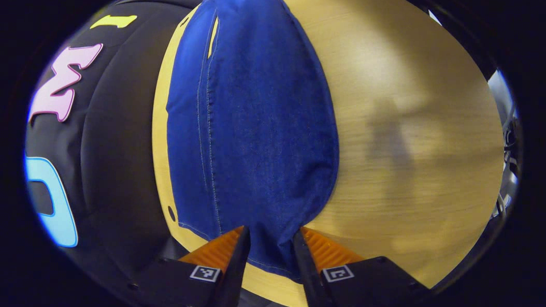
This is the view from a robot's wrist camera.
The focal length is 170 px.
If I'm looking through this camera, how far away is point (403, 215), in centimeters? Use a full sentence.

In this image, the depth of point (403, 215) is roughly 9.7 cm.

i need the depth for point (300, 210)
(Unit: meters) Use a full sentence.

Along the camera's viewing axis, point (300, 210) is 0.153 m out.

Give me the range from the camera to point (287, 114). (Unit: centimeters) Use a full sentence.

From the lens, point (287, 114) is about 15.6 cm away.

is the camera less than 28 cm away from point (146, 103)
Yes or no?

no

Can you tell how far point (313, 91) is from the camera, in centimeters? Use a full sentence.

The range from the camera to point (313, 91) is 13.9 cm.

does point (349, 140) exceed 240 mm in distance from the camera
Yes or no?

no

